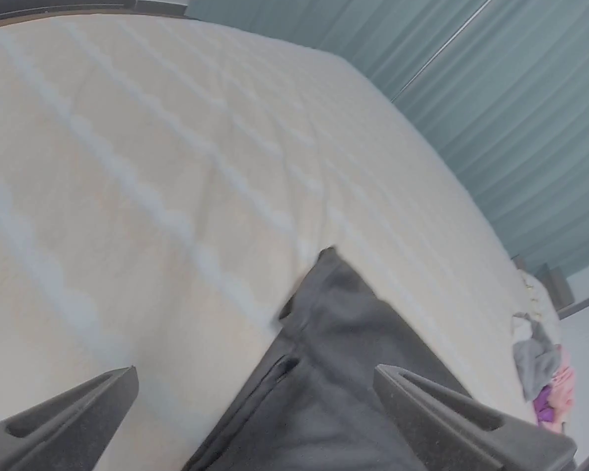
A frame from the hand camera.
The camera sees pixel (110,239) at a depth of 123 mm.
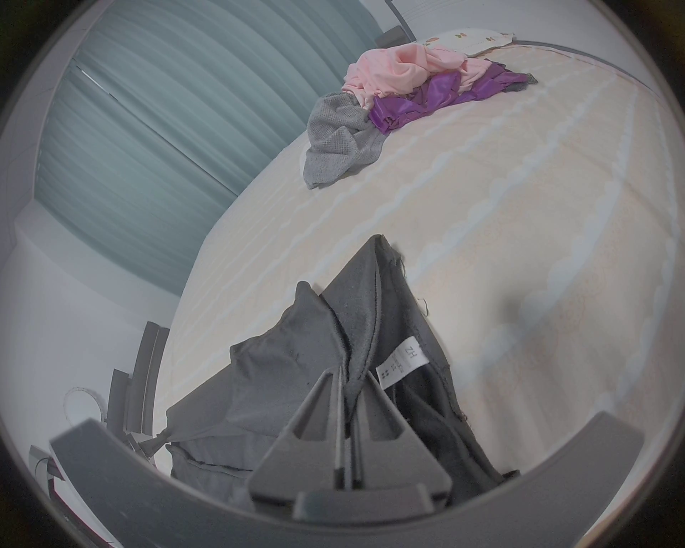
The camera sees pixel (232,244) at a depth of 496 mm.
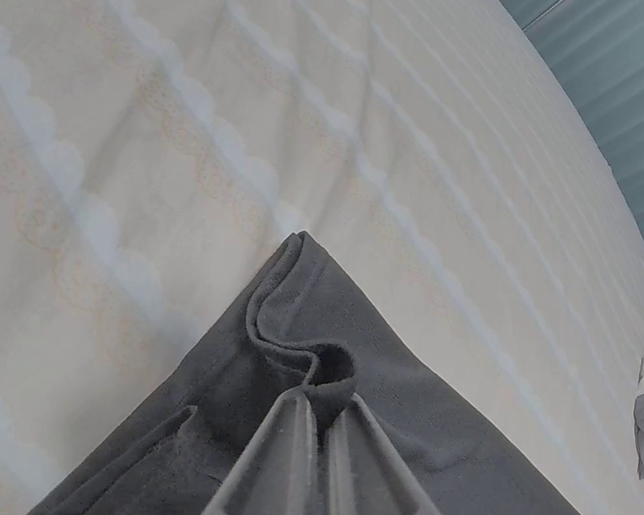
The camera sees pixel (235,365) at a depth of 130 mm.
